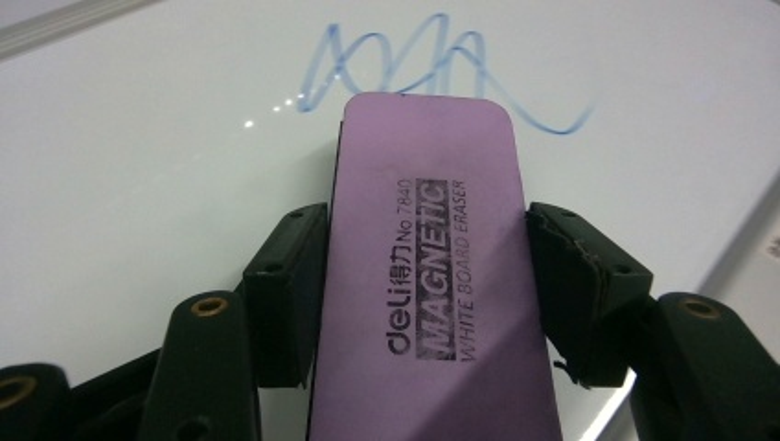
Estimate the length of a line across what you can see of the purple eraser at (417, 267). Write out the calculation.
Real size: about 4.4 cm
Edges: (328, 267), (530, 267)
Size in pixels = 530 - 328 = 202 px
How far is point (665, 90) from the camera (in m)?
0.176
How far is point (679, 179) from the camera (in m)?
0.152
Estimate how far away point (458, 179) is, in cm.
9.6
